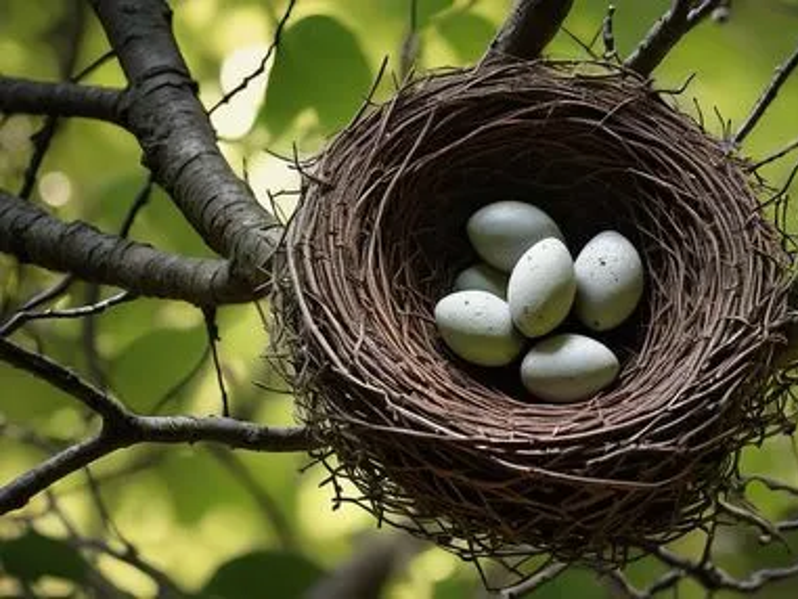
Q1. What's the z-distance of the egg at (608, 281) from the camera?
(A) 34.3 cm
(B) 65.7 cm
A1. (B)

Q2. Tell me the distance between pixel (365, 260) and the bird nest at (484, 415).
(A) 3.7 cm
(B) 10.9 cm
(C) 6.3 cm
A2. (C)

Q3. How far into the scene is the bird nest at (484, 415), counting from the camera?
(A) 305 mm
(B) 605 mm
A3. (B)

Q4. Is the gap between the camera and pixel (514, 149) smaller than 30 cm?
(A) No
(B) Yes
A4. (A)

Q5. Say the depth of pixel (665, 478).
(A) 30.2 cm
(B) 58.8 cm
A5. (B)

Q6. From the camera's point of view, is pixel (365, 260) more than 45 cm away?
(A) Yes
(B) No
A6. (A)

